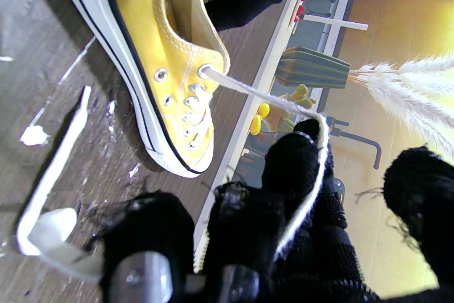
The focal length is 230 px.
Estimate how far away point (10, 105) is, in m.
0.110
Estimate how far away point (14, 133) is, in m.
0.114
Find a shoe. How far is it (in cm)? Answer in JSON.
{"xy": [174, 84], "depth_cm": 16.5}
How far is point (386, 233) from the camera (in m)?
0.520
